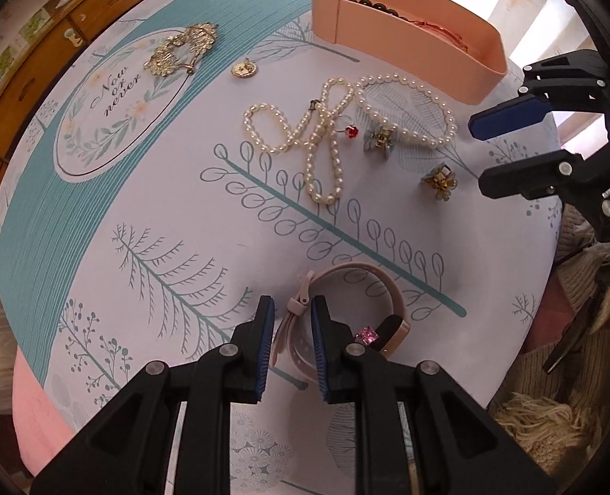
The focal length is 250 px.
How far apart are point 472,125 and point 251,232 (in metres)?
0.151

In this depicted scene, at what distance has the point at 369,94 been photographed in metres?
0.148

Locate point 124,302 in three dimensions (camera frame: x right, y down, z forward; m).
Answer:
(-0.122, 0.040, 0.131)

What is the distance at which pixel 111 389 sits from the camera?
0.122 metres

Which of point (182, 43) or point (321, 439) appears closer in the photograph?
point (321, 439)

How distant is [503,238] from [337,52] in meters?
0.196

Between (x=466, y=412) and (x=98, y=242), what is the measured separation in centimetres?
22.6

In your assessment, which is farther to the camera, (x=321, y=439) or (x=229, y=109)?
(x=229, y=109)

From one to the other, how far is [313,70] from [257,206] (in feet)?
0.382

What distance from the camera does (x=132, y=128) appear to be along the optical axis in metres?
0.147

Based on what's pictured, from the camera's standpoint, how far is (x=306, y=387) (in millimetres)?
127

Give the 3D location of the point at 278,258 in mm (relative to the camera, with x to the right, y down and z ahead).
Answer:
(-14, 6, 135)

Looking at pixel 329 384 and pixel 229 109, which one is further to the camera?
pixel 229 109

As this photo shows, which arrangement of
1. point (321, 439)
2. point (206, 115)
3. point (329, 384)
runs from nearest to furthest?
point (329, 384) → point (321, 439) → point (206, 115)

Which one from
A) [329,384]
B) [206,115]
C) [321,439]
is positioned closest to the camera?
[329,384]

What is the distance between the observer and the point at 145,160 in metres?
0.143

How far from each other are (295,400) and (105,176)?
21.4 centimetres

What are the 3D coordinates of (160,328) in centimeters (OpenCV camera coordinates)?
(-9.0, 5.3, 13.0)

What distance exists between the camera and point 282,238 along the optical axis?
13.6 cm

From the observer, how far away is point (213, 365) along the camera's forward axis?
0.071 metres

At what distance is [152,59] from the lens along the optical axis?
15.0 cm

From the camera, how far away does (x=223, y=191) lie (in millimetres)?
140

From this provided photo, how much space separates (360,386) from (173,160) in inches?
6.55
